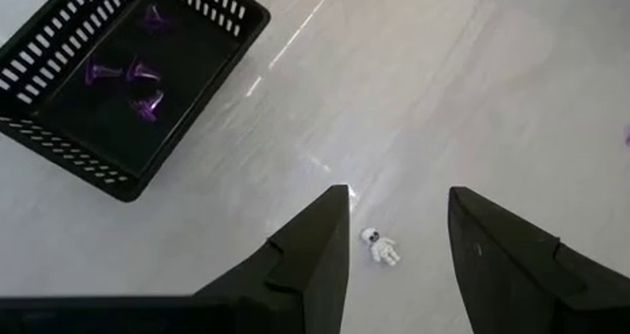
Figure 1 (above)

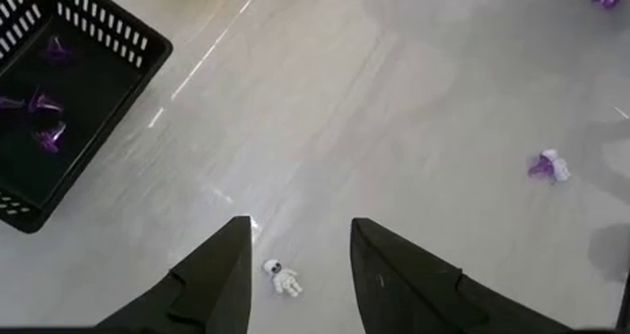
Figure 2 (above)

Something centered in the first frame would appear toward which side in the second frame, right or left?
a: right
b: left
b
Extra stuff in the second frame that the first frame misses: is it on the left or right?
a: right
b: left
a
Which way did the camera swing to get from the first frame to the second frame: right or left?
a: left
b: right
b
